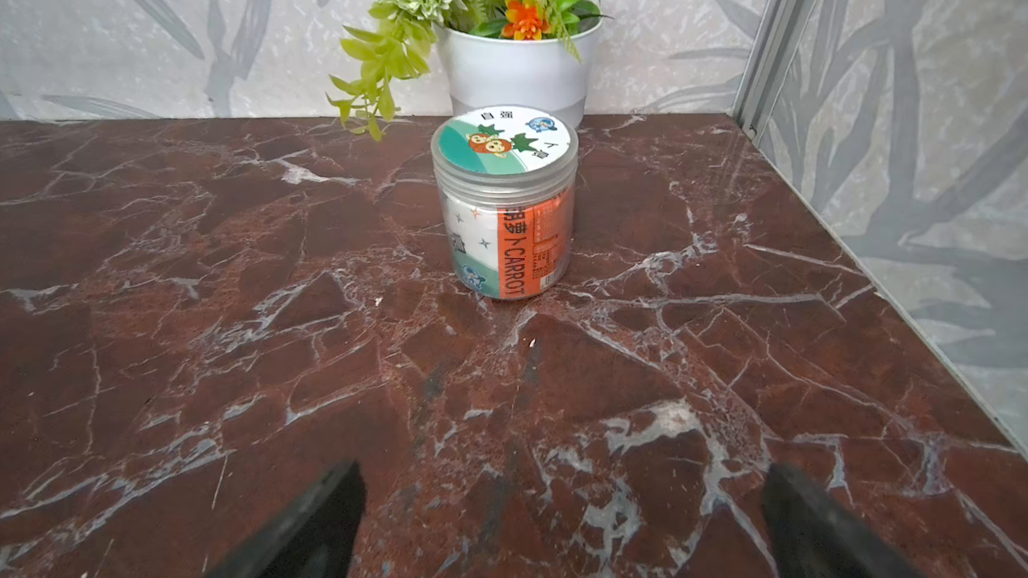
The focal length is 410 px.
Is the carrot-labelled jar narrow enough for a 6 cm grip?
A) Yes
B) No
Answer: B
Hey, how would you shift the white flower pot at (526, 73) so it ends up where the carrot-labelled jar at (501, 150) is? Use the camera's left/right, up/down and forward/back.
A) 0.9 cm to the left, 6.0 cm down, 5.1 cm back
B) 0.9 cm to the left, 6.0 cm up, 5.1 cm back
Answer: A
